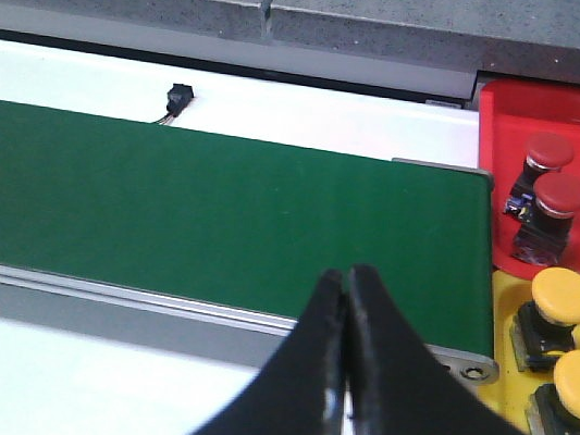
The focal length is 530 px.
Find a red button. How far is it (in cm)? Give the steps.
Position in the image: (548, 149)
Opposite edges: (527, 150), (572, 150)
Size in the image = 572 - 527 = 45 px
Real size: about 3.5 cm
Depth = focal length * real size / size in the image = 530 * 3.5 / 45 = 41.2 cm
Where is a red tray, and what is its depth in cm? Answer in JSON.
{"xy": [517, 108], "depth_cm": 56.8}
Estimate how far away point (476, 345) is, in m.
0.307
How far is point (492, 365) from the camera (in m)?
0.301
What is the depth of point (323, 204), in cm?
38.2
